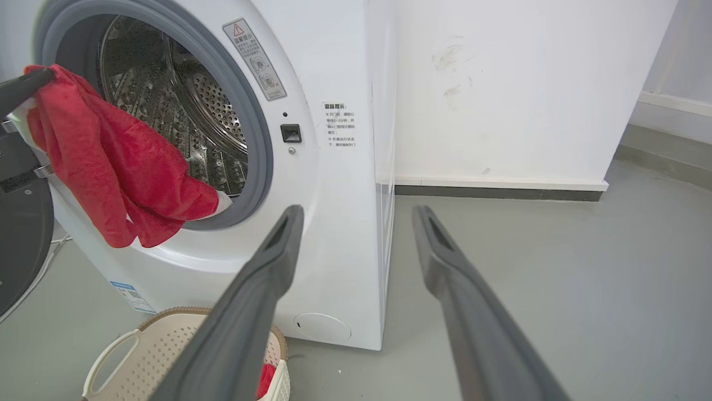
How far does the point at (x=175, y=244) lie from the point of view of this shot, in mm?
about 491 mm
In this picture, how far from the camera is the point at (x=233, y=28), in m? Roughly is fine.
about 0.27 m
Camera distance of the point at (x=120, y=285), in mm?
about 596 mm
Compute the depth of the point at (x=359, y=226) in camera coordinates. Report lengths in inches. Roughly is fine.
about 14 in
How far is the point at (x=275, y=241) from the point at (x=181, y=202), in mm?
about 304 mm
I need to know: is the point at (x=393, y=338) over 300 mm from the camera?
yep
